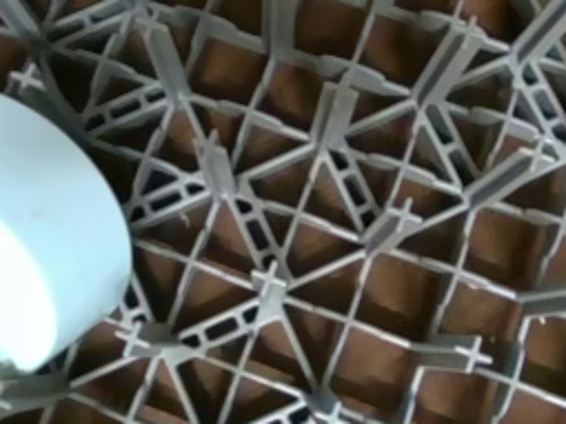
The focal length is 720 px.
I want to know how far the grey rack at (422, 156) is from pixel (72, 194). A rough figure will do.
0.17 m

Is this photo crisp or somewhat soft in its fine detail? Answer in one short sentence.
The photo is somewhat soft, with fine details slightly blurred.

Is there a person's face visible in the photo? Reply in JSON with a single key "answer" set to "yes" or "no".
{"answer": "no"}

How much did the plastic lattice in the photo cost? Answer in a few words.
Can't tell from the photo.

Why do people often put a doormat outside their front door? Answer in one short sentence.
It lets people wipe dirt off their shoes before going inside.

